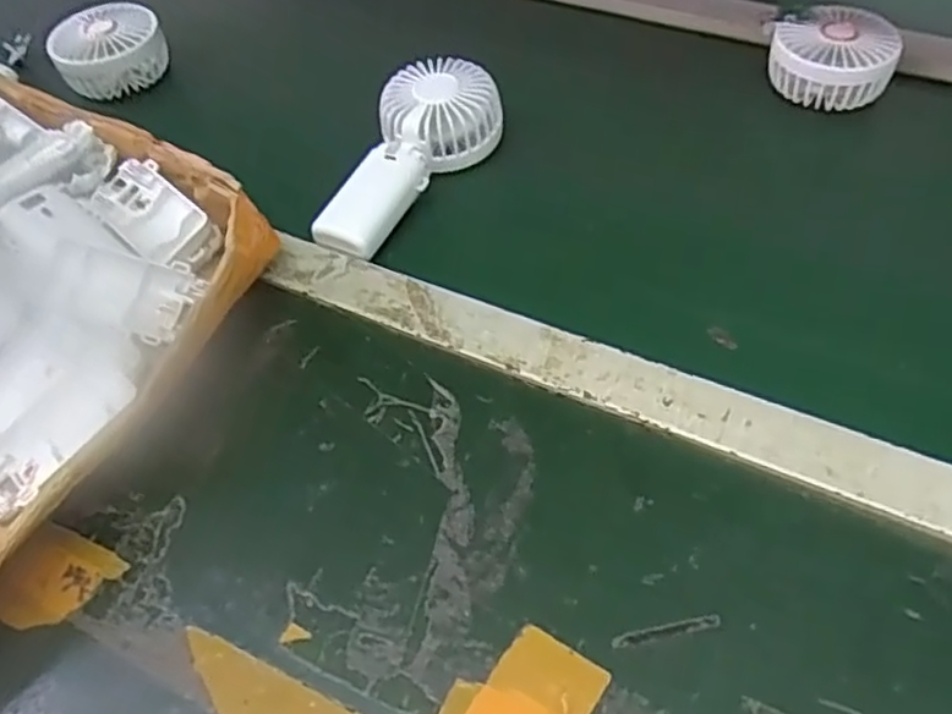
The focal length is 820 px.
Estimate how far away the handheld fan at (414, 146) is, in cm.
56.1
